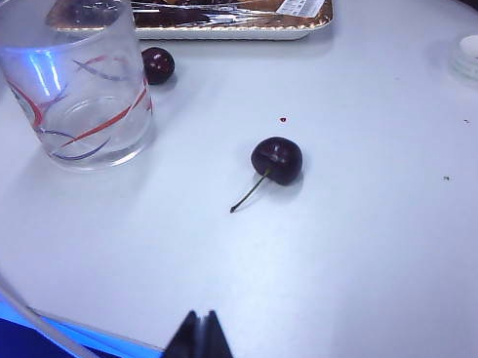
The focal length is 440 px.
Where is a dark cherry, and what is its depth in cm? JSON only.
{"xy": [157, 59], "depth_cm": 33.1}
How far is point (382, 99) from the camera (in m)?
0.316
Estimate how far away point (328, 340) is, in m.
0.196
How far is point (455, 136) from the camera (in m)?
0.285
